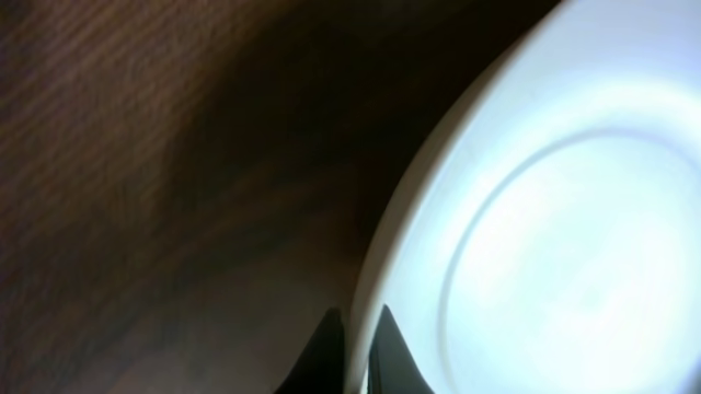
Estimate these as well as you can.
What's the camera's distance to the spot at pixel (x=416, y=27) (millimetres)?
102mm
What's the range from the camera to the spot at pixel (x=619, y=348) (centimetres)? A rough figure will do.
13cm
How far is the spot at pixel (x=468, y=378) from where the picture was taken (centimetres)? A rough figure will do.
12cm
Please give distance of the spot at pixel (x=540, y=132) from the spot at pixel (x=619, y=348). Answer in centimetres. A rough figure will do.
9cm
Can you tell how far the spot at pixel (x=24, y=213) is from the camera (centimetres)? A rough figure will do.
9cm
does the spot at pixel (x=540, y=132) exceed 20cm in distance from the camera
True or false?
false
